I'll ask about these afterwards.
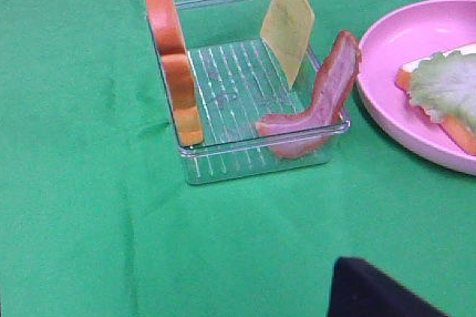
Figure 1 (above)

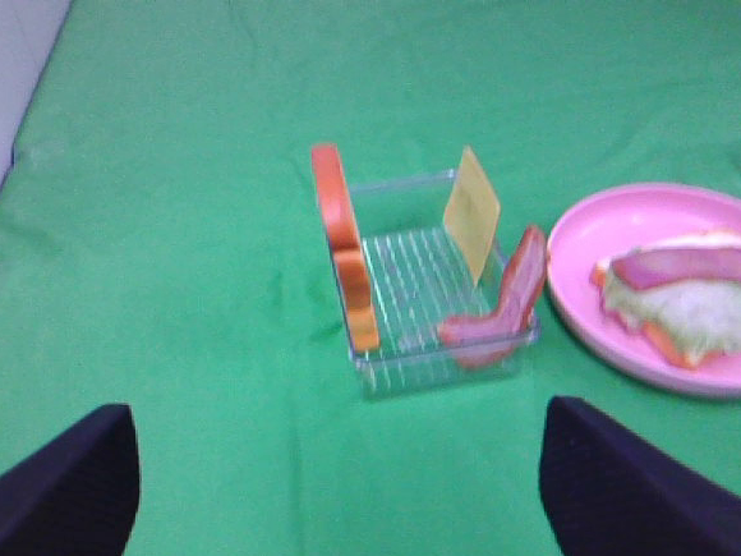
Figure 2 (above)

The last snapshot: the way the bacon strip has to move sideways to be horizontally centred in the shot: left.
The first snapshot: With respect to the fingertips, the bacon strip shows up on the right side of the frame.
